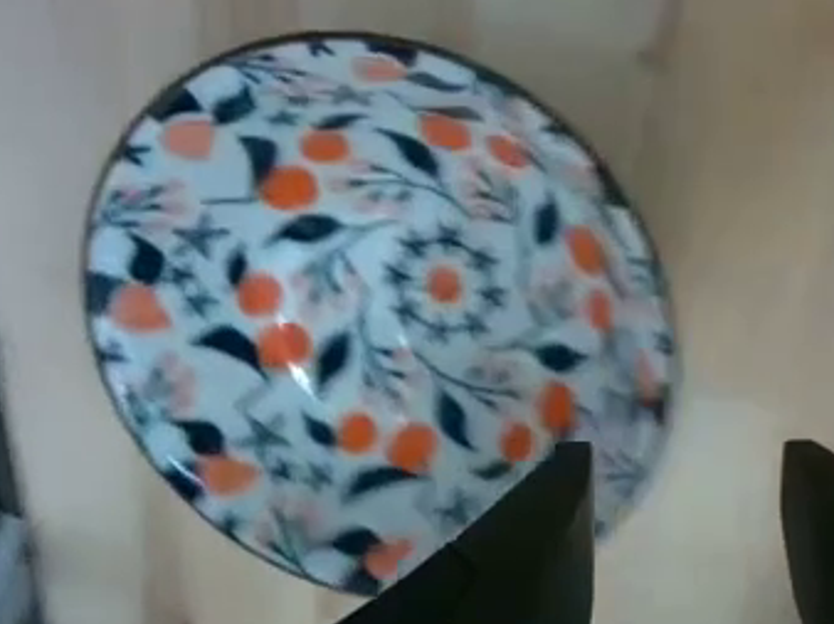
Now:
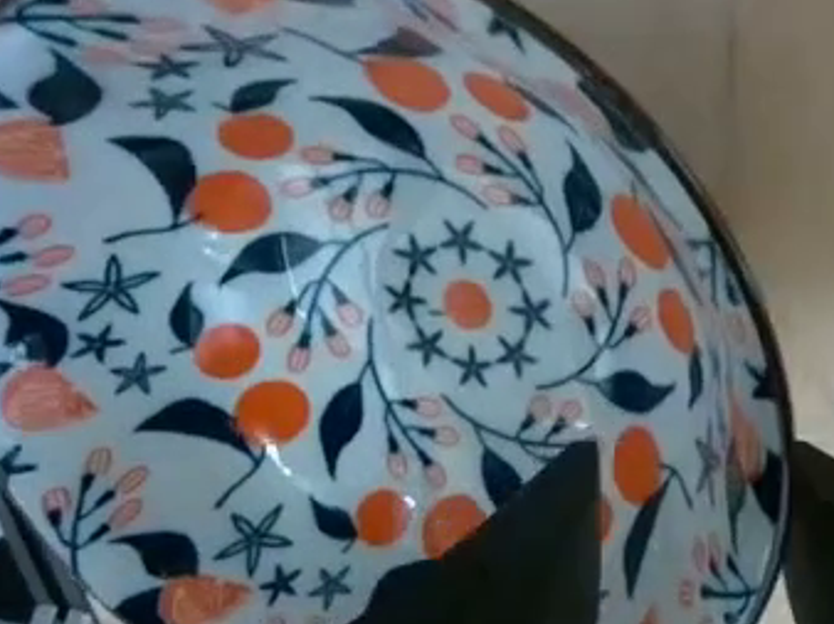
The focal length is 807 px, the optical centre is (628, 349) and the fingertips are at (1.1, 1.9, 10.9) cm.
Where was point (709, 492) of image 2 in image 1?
[610, 417]
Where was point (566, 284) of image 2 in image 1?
[521, 279]
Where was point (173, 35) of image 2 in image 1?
[319, 85]
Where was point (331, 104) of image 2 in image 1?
[385, 135]
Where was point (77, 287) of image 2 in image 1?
[180, 233]
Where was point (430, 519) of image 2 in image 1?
[392, 437]
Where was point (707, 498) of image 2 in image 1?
[609, 421]
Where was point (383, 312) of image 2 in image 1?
[378, 282]
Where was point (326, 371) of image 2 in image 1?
[328, 319]
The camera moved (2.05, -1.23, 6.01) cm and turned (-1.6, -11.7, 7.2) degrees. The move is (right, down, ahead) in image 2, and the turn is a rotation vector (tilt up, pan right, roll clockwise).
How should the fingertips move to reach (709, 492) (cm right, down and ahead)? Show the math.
Same point in image 1: (610, 417)
Lens distortion: small
Without the rotation = (610, 417) rotated by (1.6, 11.7, -7.2) degrees = (783, 387)
Shift in y = 387 - 492 = -105 px
Pixels from centre = 387 - 349 = 38 px
Depth = (focal length * move down - pixels from centre * move ahead) / shift = (807 * (-1.23) - 38 * 6.01) / (-105) = (-992.61 - 228.38) / (-105) = -1220.99 / (-105) = 11.6 cm
Right of the camera = (x - centre x) * depth / focal length = (709 - 628) * 11.6 / 807 = 1.2 cm
Down from the camera = (y - centre y) * depth / focal length = (492 - 349) * 11.6 / 807 = 2.1 cm
From the fingertips = (right, down, depth) - fingertips = (1.2, 2.1, 11.6) - (1.1, 1.9, 10.9) = (0.1, 0.2, 0.7) cm
Would the fingertips close on that exact spot? maybe
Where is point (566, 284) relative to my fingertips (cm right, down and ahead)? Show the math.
Same point in image 1: (521, 279)
Lens distortion: small
Without the rotation = (521, 279) rotated by (1.6, 11.7, -7.2) degrees = (677, 260)
Shift in x = 677 - 566 = 111 px
Pixels from centre = 677 - 628 = 49 px
Depth = (focal length * move right - pixels from centre * move ahead) / shift = (807 * 2.05 - 49 * 6.01) / 111 = (1654.35 - 294.49) / 111 = 1359.86 / 111 = 12.3 cm
Right of the camera = (x - centre x) * depth / focal length = (566 - 628) * 12.3 / 807 = -0.9 cm
Down from the camera = (y - centre y) * depth / focal length = (284 - 349) * 12.3 / 807 = -1.0 cm
From the fingertips = (right, down, depth) - fingertips = (-0.9, -1.0, 12.3) - (1.1, 1.9, 10.9) = (-2.0, -2.9, 1.4) cm
Would the fingertips close on that exact spot? no
